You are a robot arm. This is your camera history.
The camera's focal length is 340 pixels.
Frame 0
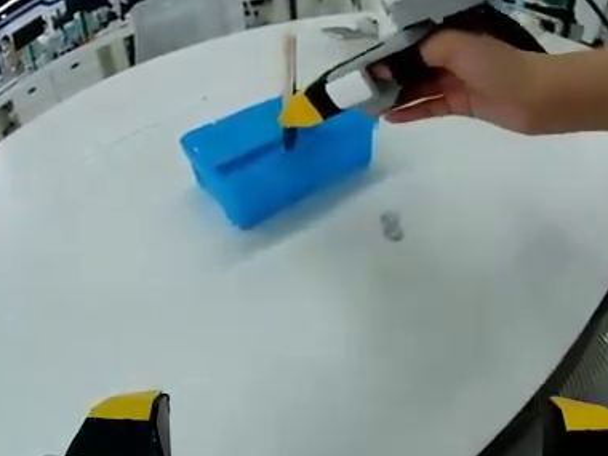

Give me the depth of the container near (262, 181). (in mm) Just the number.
268
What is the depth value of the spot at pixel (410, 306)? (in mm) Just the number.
220
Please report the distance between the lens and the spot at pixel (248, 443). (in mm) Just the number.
166
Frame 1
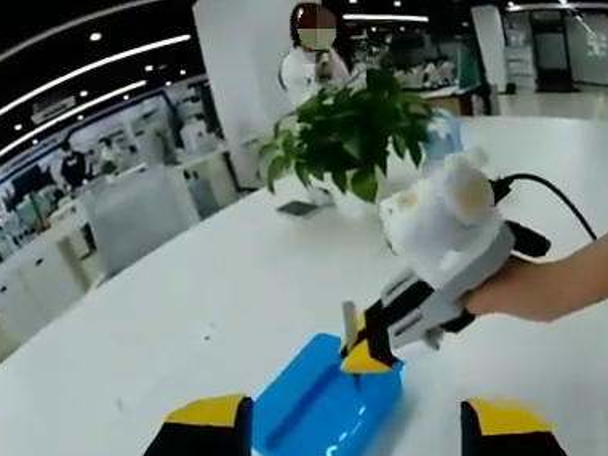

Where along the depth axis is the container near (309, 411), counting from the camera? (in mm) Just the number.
359
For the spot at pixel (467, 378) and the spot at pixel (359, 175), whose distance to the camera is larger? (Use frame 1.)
spot at pixel (359, 175)
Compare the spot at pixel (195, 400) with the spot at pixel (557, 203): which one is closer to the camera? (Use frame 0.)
spot at pixel (195, 400)
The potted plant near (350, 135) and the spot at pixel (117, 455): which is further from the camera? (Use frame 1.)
potted plant near (350, 135)
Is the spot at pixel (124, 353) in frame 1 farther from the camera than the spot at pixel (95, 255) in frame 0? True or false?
true
